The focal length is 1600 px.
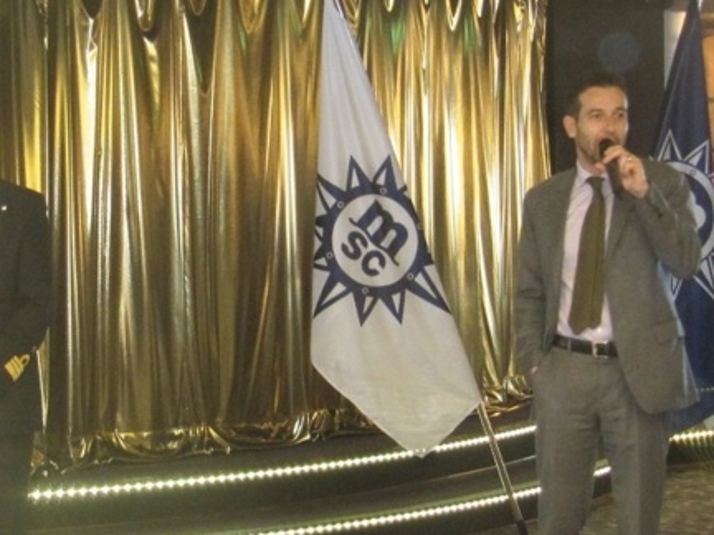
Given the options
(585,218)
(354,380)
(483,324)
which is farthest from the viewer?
(483,324)

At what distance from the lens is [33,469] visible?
6319 millimetres

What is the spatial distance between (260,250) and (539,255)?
233 centimetres

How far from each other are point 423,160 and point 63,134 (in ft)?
5.78

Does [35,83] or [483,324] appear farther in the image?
[483,324]

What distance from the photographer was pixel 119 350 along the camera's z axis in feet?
21.5

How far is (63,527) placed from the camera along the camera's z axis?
612 centimetres

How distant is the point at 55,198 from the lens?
639 cm

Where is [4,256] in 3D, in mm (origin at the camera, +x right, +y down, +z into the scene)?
(-1031, -31, 4653)

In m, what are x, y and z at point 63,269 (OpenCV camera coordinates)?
(-1.18, 0.01, 6.41)

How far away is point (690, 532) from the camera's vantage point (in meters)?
6.98

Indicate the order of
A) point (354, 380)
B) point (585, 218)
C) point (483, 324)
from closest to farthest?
point (585, 218)
point (354, 380)
point (483, 324)

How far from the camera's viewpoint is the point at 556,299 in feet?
14.9

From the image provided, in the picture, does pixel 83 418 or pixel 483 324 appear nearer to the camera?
pixel 83 418

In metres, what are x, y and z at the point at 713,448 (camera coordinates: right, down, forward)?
(1.99, 1.01, 8.92)

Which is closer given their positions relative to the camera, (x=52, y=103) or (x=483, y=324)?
(x=52, y=103)

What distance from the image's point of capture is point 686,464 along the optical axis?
8818mm

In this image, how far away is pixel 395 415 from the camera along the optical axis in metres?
5.99

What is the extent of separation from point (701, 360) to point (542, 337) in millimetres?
2629

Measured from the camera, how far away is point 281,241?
22.4 ft

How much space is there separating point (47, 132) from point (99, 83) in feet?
1.00

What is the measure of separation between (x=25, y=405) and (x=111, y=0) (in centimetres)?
239

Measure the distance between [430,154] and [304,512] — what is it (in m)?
1.88
